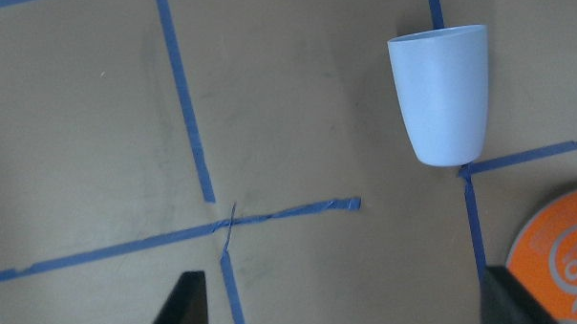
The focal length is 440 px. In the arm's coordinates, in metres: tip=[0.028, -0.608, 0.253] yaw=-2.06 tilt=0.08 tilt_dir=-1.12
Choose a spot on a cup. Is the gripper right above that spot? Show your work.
Cup: at (440, 64)
Spot straight below the gripper: (310, 170)
Error right in the picture ≈ 0.095 m
Error up in the picture ≈ 0.089 m
Picture right, in the arm's axes = (cos(yaw), sin(yaw)) = (cos(-2.06), sin(-2.06)) = (-0.470, -0.883)
Picture up, in the arm's axes = (-sin(yaw), cos(yaw)) = (0.883, -0.470)
Move = error right × picture right + error up × picture up = 0.095 × (-0.470, -0.883) + 0.089 × (0.883, -0.470) = (0.034, -0.126) m
Target = tip + move = (0.028, -0.608) + (0.034, -0.126) = (0.062, -0.734) m
Distance to move = √(0.034² + (-0.126)²) = 0.131 m
Lined up (within 0.02 m)? 0.131 ≥ 0.02, so no
